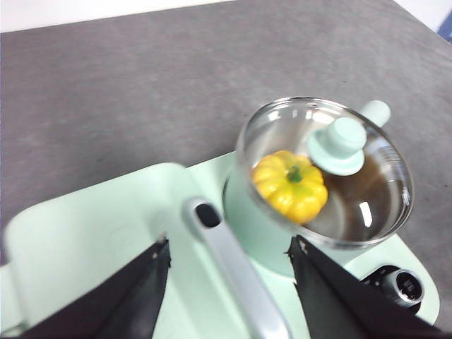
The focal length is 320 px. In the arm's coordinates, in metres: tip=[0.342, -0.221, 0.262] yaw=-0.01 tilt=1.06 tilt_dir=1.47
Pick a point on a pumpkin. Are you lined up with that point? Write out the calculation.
Pumpkin: at (290, 185)
Spot straight below the gripper: (201, 327)
Gap right in the image ≈ 0.079 m
Gap up in the image ≈ 0.126 m
Image right, in the arm's axes = (cos(yaw), sin(yaw)) = (cos(-0.01), sin(-0.01)) = (1.000, -0.010)
Image up, in the arm's axes = (-sin(yaw), cos(yaw)) = (0.010, 1.000)
Move = gap right * image right + gap up * image up = 0.079 * (1.000, -0.010) + 0.126 * (0.010, 1.000) = (0.080, 0.125) m
Target = tip + move = (0.342, -0.221) + (0.080, 0.125) = (0.422, -0.096) m
Distance to move = sqrt(0.080^2 + 0.125^2) = 0.148 m
Lined up (within 0.02 m)? 0.148 >= 0.02, so no
